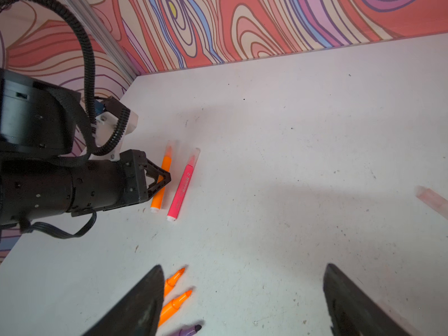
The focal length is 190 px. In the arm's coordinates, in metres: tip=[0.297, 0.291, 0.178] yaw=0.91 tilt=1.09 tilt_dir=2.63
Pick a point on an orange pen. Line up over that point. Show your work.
Orange pen: pixel (172, 307)
Going straight down, the gripper lands at: (282, 295)
Gap right in the picture ≈ -0.143 m
Gap up in the picture ≈ -0.013 m
Picture right, in the arm's axes = (cos(yaw), sin(yaw)) = (cos(0.91), sin(0.91)) = (0.614, 0.790)
Picture up, in the arm's axes = (-sin(yaw), cos(yaw)) = (-0.790, 0.614)
Move = gap right * picture right + gap up * picture up = -0.143 * (0.614, 0.790) + (-0.013) * (-0.790, 0.614) = (-0.078, -0.121) m
Target = tip + move = (0.297, 0.291) + (-0.078, -0.121) = (0.219, 0.170) m
Length of the move = sqrt((-0.078)^2 + (-0.121)^2) = 0.144 m
Lined up to begin with (within 0.02 m)? 0.144 >= 0.02, so no
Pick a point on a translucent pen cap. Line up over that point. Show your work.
Translucent pen cap: pixel (194, 155)
Going straight down, the gripper lands at: (282, 295)
Gap right in the picture ≈ -0.152 m
Gap up in the picture ≈ 0.224 m
Picture right, in the arm's axes = (cos(yaw), sin(yaw)) = (cos(0.91), sin(0.91)) = (0.614, 0.790)
Picture up, in the arm's axes = (-sin(yaw), cos(yaw)) = (-0.790, 0.614)
Move = gap right * picture right + gap up * picture up = -0.152 * (0.614, 0.790) + 0.224 * (-0.790, 0.614) = (-0.270, 0.017) m
Target = tip + move = (0.297, 0.291) + (-0.270, 0.017) = (0.027, 0.308) m
Length of the move = sqrt((-0.270)^2 + 0.017^2) = 0.271 m
Lined up to begin with (within 0.02 m)? 0.271 >= 0.02, so no
